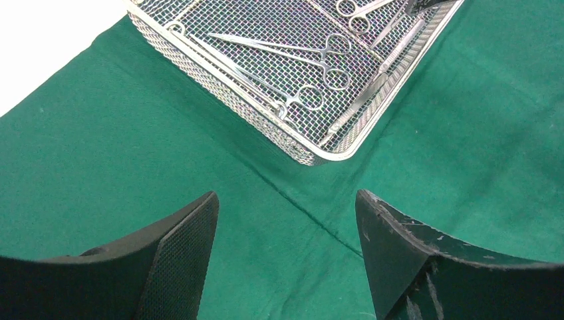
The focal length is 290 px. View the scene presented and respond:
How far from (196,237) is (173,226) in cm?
1.9

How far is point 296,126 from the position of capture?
30.0cm

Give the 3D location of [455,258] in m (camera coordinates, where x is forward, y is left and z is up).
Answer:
(0.064, -0.038, -0.022)

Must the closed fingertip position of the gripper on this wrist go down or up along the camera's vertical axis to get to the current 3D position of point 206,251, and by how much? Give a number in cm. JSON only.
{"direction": "down", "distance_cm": 2.1}

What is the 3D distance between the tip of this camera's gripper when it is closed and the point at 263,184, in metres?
0.141

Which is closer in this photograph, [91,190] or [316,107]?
[91,190]

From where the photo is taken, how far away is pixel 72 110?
27.1 centimetres

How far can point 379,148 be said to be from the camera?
1.053 feet

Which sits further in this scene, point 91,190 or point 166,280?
point 91,190

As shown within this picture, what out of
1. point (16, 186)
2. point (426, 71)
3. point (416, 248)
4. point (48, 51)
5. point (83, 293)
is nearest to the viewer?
point (83, 293)

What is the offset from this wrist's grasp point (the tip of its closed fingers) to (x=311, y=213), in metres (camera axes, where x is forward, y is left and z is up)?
(0.140, -0.025, -0.034)

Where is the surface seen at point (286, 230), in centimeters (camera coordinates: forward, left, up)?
(28.2, 0.0, -6.9)

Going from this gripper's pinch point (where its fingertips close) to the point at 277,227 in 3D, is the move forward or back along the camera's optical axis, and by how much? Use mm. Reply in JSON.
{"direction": "forward", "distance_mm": 132}

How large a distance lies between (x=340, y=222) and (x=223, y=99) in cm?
16.9

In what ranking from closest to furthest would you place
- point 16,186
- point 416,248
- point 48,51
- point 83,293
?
point 83,293, point 416,248, point 16,186, point 48,51

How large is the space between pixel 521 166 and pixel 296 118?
11.39 inches

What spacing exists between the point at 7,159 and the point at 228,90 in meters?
0.207

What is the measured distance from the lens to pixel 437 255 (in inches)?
2.73

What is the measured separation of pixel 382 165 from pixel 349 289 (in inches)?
5.28

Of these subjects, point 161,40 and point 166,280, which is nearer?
point 166,280

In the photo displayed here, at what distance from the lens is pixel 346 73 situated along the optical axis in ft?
1.080

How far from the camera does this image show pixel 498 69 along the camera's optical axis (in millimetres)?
383

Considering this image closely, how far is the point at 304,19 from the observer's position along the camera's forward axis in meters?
0.338

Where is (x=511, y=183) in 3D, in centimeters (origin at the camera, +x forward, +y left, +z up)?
(34.5, -27.3, -2.8)

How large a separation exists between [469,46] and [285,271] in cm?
37.5

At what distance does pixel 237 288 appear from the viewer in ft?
0.859

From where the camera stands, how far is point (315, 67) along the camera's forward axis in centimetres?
32.8
